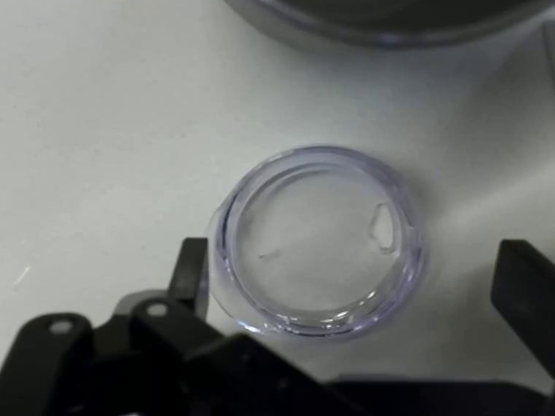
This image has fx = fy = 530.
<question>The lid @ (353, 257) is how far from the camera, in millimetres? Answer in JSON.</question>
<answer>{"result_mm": 210}</answer>
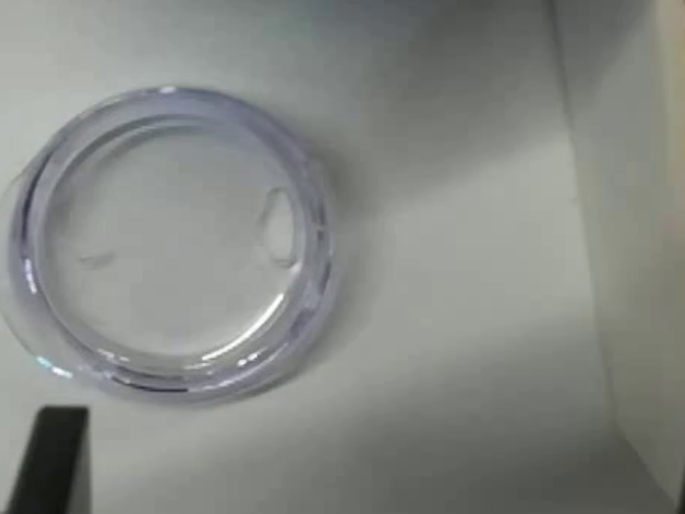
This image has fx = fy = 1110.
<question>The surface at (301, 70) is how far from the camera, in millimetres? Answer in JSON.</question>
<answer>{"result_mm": 259}</answer>
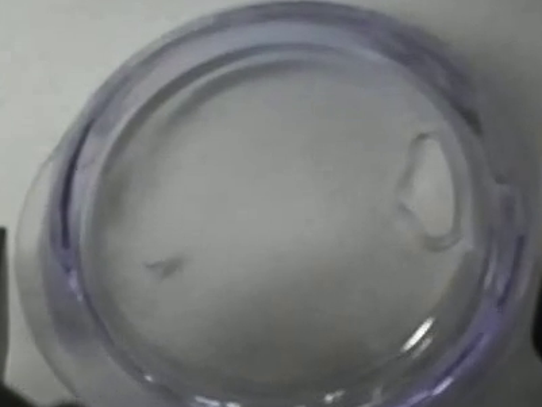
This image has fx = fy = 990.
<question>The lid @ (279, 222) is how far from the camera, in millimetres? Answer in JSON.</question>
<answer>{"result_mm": 172}</answer>
